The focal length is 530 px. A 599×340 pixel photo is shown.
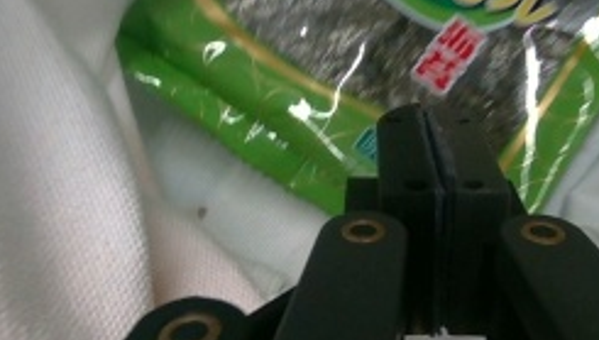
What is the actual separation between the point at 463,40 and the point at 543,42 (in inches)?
0.79

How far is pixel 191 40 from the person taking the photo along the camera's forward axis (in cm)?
12.8

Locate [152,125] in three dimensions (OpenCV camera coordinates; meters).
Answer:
(-0.037, -0.011, 0.145)

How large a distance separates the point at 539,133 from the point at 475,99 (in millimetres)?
17

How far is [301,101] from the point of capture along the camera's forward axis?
0.123 meters

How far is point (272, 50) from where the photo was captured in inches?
4.97

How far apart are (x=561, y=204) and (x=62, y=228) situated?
114 millimetres

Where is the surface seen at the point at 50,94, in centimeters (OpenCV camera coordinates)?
(-3.8, -1.2, 8.9)

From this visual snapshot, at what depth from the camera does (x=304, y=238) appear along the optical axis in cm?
13.7

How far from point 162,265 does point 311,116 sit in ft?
0.154

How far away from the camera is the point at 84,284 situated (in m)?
0.082

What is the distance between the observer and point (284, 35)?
0.127 meters

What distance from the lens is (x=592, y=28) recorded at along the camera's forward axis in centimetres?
12.1

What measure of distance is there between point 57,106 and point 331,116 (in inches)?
2.17

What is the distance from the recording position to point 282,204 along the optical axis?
5.49 inches

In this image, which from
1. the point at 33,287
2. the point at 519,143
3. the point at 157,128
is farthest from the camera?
the point at 157,128

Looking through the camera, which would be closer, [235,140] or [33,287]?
[33,287]

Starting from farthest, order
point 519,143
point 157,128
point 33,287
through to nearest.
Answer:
point 157,128 > point 519,143 > point 33,287

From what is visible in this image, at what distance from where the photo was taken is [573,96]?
0.389 feet

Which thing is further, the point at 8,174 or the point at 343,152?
the point at 343,152

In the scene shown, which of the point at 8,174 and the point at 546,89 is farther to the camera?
the point at 546,89

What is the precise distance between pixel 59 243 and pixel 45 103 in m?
0.022

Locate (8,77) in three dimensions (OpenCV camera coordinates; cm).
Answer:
(-4.1, -1.3, 8.3)
